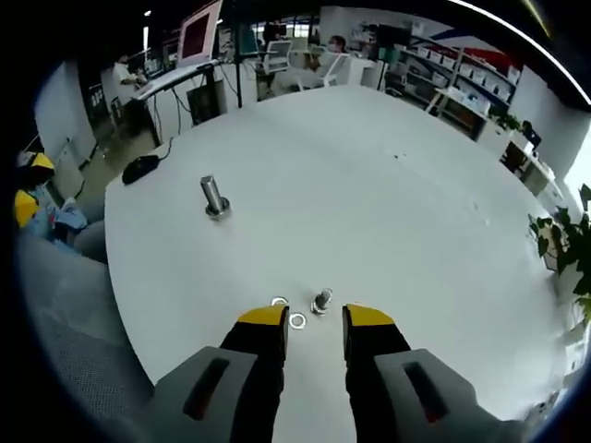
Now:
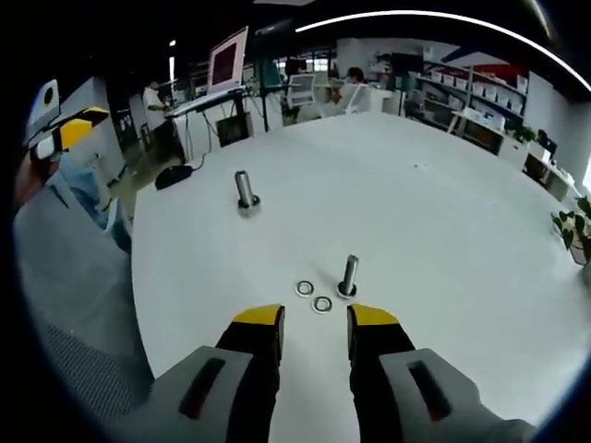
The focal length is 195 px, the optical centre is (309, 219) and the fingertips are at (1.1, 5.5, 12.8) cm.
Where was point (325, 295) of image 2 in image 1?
[300, 312]
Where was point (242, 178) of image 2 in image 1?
[209, 185]
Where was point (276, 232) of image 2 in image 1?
[248, 240]
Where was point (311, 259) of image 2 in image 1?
[285, 272]
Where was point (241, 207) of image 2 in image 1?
[210, 212]
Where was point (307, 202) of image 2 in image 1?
[280, 203]
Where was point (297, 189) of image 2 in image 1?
[269, 186]
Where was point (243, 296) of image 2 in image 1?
[222, 308]
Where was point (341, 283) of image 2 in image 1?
[317, 298]
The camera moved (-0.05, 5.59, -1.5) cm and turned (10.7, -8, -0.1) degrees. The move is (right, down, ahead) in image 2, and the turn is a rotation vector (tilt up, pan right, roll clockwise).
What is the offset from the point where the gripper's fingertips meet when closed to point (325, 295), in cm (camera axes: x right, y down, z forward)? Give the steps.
Match in image 1: (300, 312)
Lens distortion: small
Without the rotation = (300, 312) rotated by (-10.7, 8, 0.1) degrees = (328, 362)
Disparity in y = 362 - 295 = 67 px
Pixels from centre = 362 - 219 = 143 px
Depth = (focal length * move down - pixels from centre * move ahead) / disparity = (195 * 5.59 - 143 * (-1.5)) / 67 = (1090.05 - (-214.5)) / 67 = 1304.55 / 67 = 19.5 cm
Right of the camera: about 1.7 cm
Down from the camera: about 8.0 cm
From the fingertips = (right, down, depth) - fingertips = (1.7, 8.0, 19.5) - (1.1, 5.5, 12.8) = (0.6, 2.5, 6.7) cm
Between the fingers? no
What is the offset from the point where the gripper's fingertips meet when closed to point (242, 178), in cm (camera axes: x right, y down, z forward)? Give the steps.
Match in image 1: (209, 185)
Lens distortion: small
Without the rotation = (209, 185) rotated by (-10.7, 8, 0.1) degrees = (242, 223)
Disparity in y = 223 - 178 = 45 px
Pixels from centre = 223 - 219 = 4 px
Depth = (focal length * move down - pixels from centre * move ahead) / disparity = (195 * 5.59 - 4 * (-1.5)) / 45 = (1090.05 - (-6)) / 45 = 1096.05 / 45 = 24.4 cm
Right of the camera: about -8.9 cm
Down from the camera: about -5.5 cm
From the fingertips = (right, down, depth) - fingertips = (-8.9, -5.5, 24.4) - (1.1, 5.5, 12.8) = (-10.0, -11.0, 11.6) cm
Between the fingers? no
